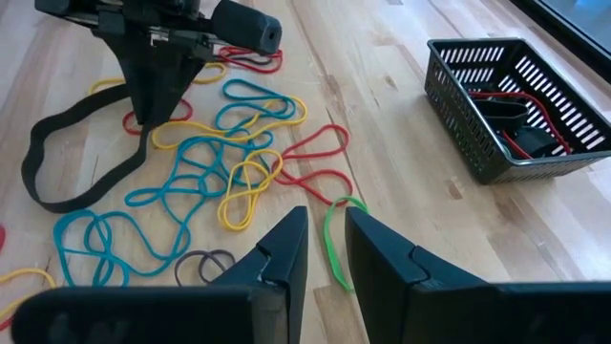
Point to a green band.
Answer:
[333,244]

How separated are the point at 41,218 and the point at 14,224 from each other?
17 mm

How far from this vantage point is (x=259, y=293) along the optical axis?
0.034 metres

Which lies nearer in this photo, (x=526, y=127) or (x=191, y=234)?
(x=191, y=234)

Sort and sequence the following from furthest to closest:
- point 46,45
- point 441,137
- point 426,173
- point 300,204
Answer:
point 46,45 > point 441,137 > point 426,173 > point 300,204

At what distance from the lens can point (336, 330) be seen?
198mm

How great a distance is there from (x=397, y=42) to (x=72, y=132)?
0.370 meters

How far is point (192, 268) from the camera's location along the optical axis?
213 mm

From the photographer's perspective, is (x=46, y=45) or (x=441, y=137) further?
(x=46, y=45)

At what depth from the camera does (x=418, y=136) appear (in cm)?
30.2

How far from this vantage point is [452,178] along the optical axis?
275 mm

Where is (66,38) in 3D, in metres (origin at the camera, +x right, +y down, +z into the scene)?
(-0.269, -0.149, 0.351)

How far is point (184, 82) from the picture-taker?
10.69 inches

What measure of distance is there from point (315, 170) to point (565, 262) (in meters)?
0.205

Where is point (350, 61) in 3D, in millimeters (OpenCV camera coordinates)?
(55, -127, 364)

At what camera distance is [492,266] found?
230 mm

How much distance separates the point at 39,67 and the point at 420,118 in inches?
15.58

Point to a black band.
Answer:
(516,115)

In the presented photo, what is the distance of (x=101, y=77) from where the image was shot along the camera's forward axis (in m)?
0.317
